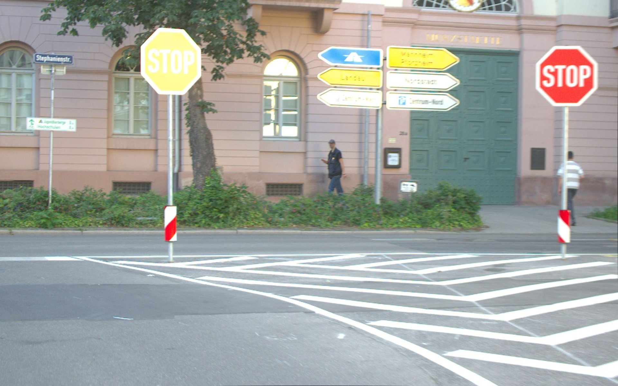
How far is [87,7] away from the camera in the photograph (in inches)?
933

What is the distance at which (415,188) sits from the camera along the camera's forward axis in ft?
93.8

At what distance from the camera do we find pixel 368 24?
30.3m

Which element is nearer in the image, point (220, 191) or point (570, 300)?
point (570, 300)

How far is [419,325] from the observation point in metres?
10.0

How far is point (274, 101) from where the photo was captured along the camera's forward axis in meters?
30.2

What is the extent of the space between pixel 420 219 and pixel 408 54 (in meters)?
3.80

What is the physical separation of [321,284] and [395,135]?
60.7 ft

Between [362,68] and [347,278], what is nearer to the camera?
[347,278]

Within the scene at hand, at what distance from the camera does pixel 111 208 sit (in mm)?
24239

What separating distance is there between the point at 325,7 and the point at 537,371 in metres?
22.4

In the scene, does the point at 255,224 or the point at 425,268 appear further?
the point at 255,224

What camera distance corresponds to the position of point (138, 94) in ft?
98.1

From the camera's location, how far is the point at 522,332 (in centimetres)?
966

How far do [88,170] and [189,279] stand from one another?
16.5 meters

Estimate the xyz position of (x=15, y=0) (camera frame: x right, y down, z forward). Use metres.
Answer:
(-7.53, -4.83, 28.46)

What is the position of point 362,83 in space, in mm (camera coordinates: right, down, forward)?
(1261, -2383, 25019)

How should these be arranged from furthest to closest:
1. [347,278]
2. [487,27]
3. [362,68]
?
[487,27], [362,68], [347,278]

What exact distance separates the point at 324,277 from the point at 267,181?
16.0 metres

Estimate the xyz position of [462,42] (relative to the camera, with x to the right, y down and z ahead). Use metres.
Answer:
(4.47, -4.18, 31.73)

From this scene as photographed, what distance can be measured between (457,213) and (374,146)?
5.92 m

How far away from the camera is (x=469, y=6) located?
31710 millimetres

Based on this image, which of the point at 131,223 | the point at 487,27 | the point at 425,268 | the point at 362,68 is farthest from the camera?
the point at 487,27
